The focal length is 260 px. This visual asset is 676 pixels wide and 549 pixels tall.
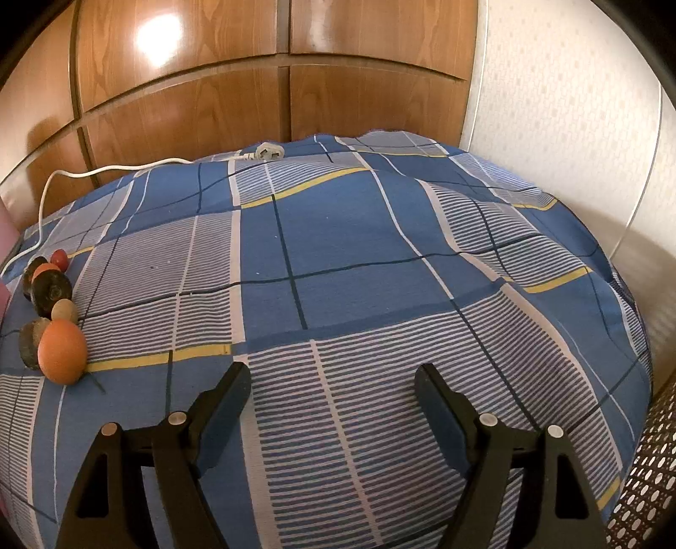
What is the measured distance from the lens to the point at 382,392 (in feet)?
0.377

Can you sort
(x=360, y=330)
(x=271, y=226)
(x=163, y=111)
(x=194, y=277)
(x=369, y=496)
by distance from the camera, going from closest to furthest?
1. (x=369, y=496)
2. (x=360, y=330)
3. (x=194, y=277)
4. (x=271, y=226)
5. (x=163, y=111)

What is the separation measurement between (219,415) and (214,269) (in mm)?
122

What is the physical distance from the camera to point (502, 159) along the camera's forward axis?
390 millimetres

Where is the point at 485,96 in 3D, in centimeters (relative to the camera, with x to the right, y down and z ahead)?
(32.7, -42.2, 35.8)

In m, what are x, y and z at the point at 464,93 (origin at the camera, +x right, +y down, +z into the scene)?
(0.292, -0.444, 0.387)

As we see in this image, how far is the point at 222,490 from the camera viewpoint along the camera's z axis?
7.7cm

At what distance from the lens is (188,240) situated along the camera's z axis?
0.197 meters

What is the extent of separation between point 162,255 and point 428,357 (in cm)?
21.3

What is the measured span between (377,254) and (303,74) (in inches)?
14.73

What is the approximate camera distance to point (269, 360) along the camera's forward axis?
12.5 centimetres

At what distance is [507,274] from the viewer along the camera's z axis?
18.1 cm

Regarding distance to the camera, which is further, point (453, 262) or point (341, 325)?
point (453, 262)

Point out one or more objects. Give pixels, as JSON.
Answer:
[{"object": "orange fruit", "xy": [61, 351]}]

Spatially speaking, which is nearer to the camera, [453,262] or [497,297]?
[497,297]

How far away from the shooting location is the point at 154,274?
169 millimetres

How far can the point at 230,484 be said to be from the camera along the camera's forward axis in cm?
8.0

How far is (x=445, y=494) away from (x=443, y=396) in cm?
4.8
